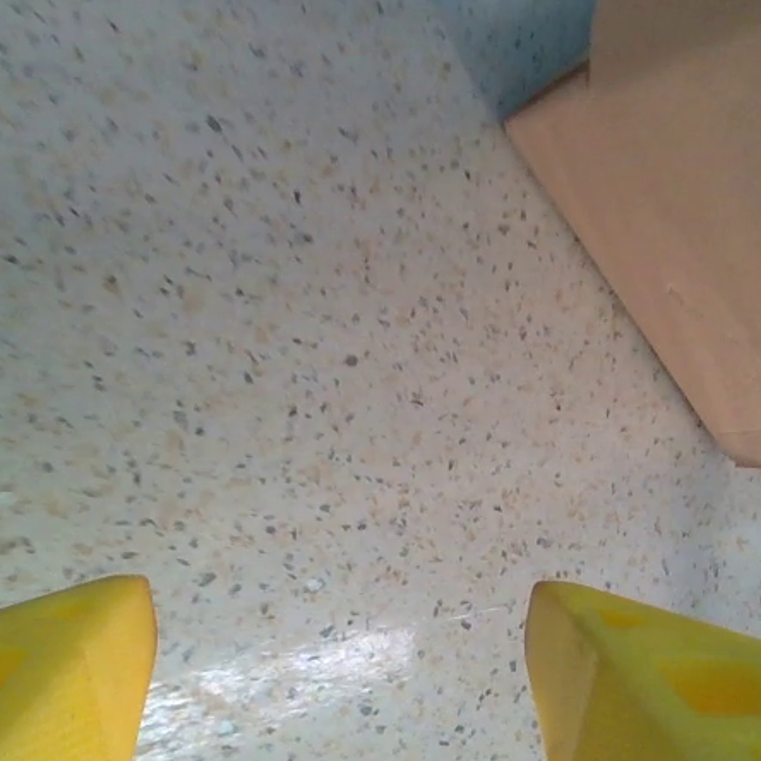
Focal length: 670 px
Looking down the gripper's axis, the fingertips are behind the cardboard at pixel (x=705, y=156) by 10.2 cm.
The sideways correction needed to align the end effector with the cardboard is 8.8 cm right.
